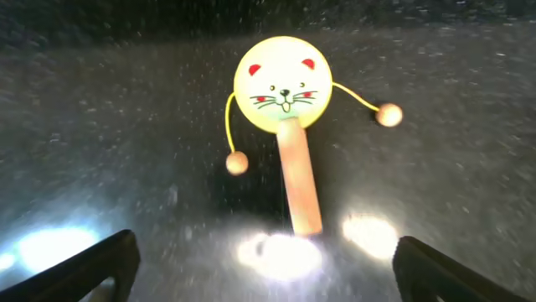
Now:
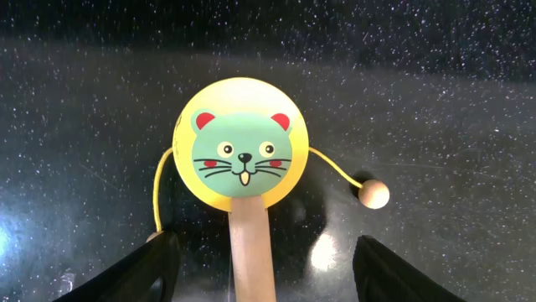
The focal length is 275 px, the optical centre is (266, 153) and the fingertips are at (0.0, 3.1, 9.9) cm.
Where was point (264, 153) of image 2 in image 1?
[298, 88]
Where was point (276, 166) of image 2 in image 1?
[308, 96]
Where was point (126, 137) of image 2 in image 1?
[203, 90]
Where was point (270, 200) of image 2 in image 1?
[305, 121]
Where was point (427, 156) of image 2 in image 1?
[434, 82]
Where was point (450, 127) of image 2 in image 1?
[454, 56]
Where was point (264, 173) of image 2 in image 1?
[299, 102]
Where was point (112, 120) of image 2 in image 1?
[193, 79]
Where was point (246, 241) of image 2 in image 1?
[290, 147]
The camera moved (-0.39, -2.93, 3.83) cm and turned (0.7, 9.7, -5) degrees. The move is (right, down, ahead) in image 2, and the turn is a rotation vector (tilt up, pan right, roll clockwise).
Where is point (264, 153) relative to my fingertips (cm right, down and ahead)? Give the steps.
Same point in image 1: (298, 88)
Lens distortion: small
With the camera's turn undone = (298, 88) rotated by (-0.7, -9.7, 5) degrees = (257, 93)
Parallax in y = 93 - 153 = -60 px
Pixels from centre = 93 - 153 = -60 px
Depth = (focal length · move down - pixels from centre · move ahead) / parallax = (275 · (-2.93) - (-60) · 3.83) / (-60) = (-805.75 - (-229.8)) / (-60) = -575.95 / (-60) = 9.6 cm
Right of the camera = (x - centre x) · depth / focal length = (264 - 266) · 9.6 / 275 = -0.1 cm
Down from the camera = (y - centre y) · depth / focal length = (153 - 153) · 9.6 / 275 = 0.0 cm
From the fingertips = (right, down, depth) - fingertips = (-0.1, 0.0, 9.6) - (0.0, 3.1, 9.9) = (-0.1, -3.1, -0.3) cm
Between the fingers? no
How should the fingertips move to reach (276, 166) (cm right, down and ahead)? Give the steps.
Same point in image 1: (308, 96)
Lens distortion: small
With the camera's turn undone = (308, 96) rotated by (-0.7, -9.7, 5) degrees = (266, 102)
Parallax in y = 102 - 166 = -64 px
Pixels from centre = 102 - 153 = -51 px
Depth = (focal length · move down - pixels from centre · move ahead) / parallax = (275 · (-2.93) - (-51) · 3.83) / (-64) = (-805.75 - (-195.33)) / (-64) = -610.42 / (-64) = 9.5 cm
Right of the camera = (x - centre x) · depth / focal length = (276 - 266) · 9.5 / 275 = 0.3 cm
Down from the camera = (y - centre y) · depth / focal length = (166 - 153) · 9.5 / 275 = 0.4 cm
From the fingertips = (right, down, depth) - fingertips = (0.3, 0.4, 9.5) - (0.0, 3.1, 9.9) = (0.3, -2.7, -0.4) cm
Between the fingers? no
